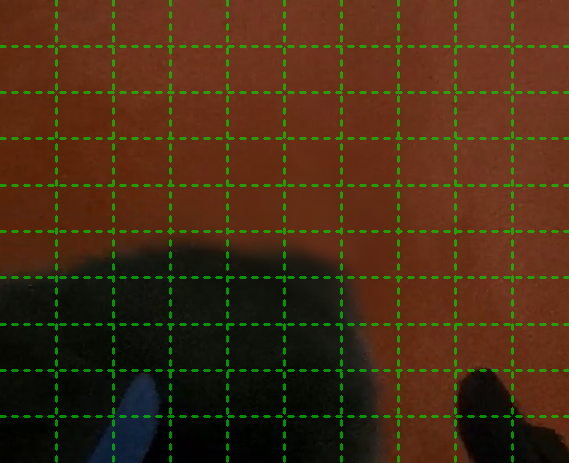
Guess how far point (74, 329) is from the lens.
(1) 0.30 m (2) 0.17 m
(2) 0.17 m
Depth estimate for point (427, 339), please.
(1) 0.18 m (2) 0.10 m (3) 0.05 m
(1) 0.18 m
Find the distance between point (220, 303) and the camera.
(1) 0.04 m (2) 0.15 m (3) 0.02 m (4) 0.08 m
(2) 0.15 m
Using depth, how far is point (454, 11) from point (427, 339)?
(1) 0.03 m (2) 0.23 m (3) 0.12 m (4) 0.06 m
(2) 0.23 m
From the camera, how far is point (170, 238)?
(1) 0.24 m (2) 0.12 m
(1) 0.24 m
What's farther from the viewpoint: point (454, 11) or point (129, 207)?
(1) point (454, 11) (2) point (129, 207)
(1) point (454, 11)
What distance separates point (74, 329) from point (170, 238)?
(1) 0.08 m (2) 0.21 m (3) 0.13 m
(1) 0.08 m
